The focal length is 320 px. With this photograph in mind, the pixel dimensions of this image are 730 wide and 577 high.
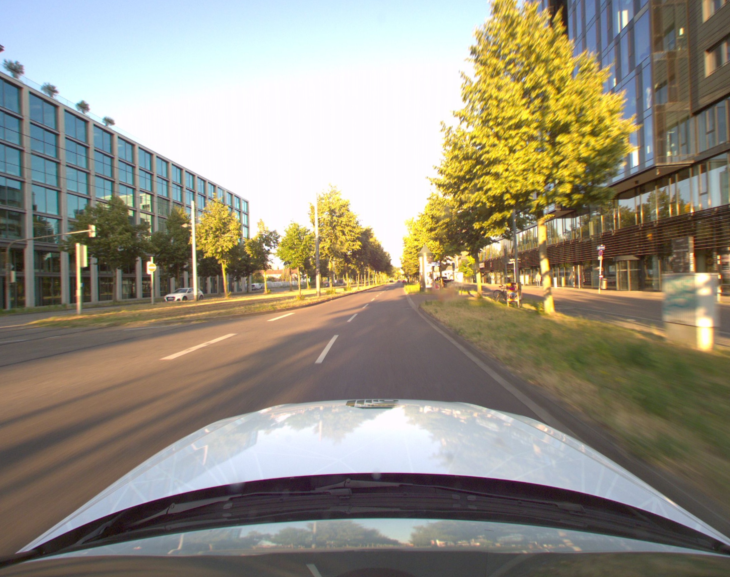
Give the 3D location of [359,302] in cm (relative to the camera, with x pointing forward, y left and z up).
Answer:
(2243, 35, -95)

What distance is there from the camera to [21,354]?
23.4 feet

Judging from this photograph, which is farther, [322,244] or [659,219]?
[322,244]

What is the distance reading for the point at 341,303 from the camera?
70.3 ft

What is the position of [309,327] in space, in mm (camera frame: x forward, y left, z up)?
(10591, 1823, -1253)

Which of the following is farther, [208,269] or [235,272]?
[235,272]

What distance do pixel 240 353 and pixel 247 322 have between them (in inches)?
211

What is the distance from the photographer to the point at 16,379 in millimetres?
5249

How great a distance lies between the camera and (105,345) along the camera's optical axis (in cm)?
817

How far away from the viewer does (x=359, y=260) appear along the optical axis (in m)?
50.6

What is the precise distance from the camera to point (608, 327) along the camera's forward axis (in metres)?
8.15

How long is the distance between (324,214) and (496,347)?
26.5m

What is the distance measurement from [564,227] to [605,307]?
24150 millimetres

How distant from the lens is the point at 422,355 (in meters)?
6.43

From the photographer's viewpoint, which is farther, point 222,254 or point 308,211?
point 222,254

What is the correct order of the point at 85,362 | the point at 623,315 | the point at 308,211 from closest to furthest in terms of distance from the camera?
the point at 85,362
the point at 623,315
the point at 308,211

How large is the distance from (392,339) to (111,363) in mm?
5897

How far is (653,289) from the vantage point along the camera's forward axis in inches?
912

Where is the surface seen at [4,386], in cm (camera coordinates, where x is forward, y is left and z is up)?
(491, 538, -145)

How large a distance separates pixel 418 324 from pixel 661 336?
6.05 m

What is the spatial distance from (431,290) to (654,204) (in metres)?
19.6

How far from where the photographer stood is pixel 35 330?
11.1 m

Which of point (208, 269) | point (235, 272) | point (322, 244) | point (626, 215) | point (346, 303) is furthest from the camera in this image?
point (235, 272)
